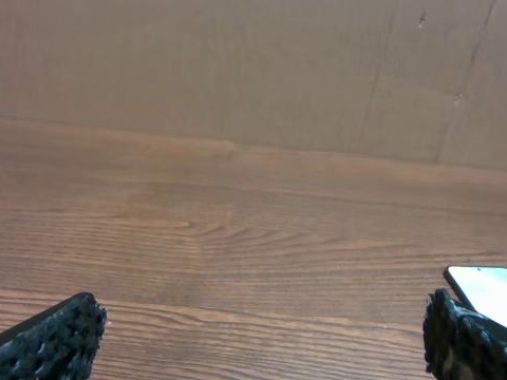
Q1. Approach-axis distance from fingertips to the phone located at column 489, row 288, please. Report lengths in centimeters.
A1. Around 19.5cm to go.

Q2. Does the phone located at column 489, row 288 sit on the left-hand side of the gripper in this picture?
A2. No

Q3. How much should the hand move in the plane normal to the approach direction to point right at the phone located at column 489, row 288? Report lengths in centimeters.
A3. Go 22.4cm right and 16.8cm down.

